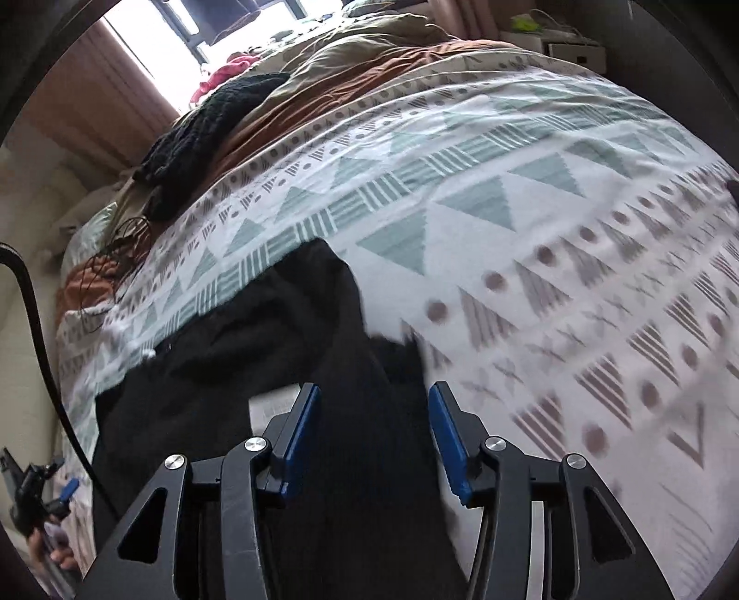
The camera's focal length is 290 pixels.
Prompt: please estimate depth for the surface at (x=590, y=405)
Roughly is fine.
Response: 0.12 meters

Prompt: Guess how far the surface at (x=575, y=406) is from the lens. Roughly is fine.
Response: 0.12 meters

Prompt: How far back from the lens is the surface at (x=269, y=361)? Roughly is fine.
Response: 0.18 meters

